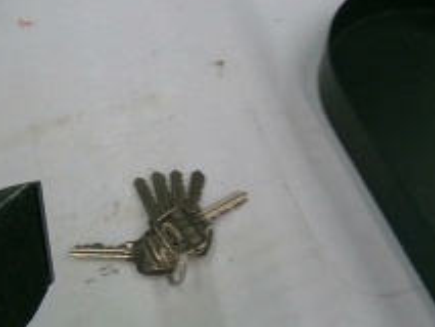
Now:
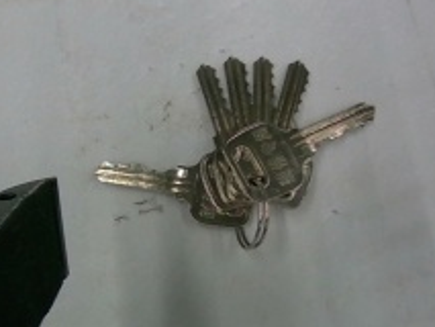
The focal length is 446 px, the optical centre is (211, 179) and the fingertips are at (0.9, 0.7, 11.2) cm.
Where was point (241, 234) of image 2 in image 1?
[171, 278]
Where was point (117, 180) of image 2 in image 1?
[85, 254]
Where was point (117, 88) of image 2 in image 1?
[81, 197]
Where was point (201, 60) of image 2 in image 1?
[136, 175]
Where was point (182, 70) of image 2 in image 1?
[124, 182]
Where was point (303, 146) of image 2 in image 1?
[204, 219]
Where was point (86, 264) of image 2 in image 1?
[66, 314]
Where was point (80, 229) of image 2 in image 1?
[61, 292]
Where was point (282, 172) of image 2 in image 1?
[193, 236]
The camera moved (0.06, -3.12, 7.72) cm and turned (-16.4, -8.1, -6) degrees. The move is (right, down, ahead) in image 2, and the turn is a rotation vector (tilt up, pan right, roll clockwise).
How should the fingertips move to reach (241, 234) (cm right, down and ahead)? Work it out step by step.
Match in image 1: (171, 278)
Lens distortion: small
Without the rotation = (171, 278) rotated by (16.4, 8.1, 6) degrees = (231, 147)
Parallax in y = 147 - 234 = -87 px
Pixels from centre = 147 - 179 = -32 px
Depth = (focal length * move down - pixels from centre * move ahead) / parallax = (446 * (-3.12) - (-32) * 7.72) / (-87) = (-1391.52 - (-247.04)) / (-87) = -1144.48 / (-87) = 13.2 cm
Right of the camera = (x - centre x) * depth / focal length = (241 - 211) * 13.2 / 446 = 0.9 cm
Down from the camera = (y - centre y) * depth / focal length = (234 - 179) * 13.2 / 446 = 1.6 cm
Offset = (right, down, depth) - fingertips = (0.9, 1.6, 13.2) - (0.9, 0.7, 11.2) = (0.0, 0.9, 2.0) cm
Between the fingers? maybe
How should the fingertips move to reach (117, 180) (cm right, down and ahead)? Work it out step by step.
Match in image 1: (85, 254)
Lens distortion: small
Without the rotation = (85, 254) rotated by (16.4, 8.1, 6) degrees = (151, 115)
Parallax in y = 115 - 180 = -65 px
Pixels from centre = 115 - 179 = -64 px
Depth = (focal length * move down - pixels from centre * move ahead) / parallax = (446 * (-3.12) - (-64) * 7.72) / (-65) = (-1391.52 - (-494.08)) / (-65) = -897.44 / (-65) = 13.8 cm
Right of the camera = (x - centre x) * depth / focal length = (117 - 211) * 13.8 / 446 = -2.9 cm
Down from the camera = (y - centre y) * depth / focal length = (180 - 179) * 13.8 / 446 = 0.0 cm
Offset = (right, down, depth) - fingertips = (-2.9, 0.0, 13.8) - (0.9, 0.7, 11.2) = (-3.8, -0.7, 2.6) cm
Between the fingers? no
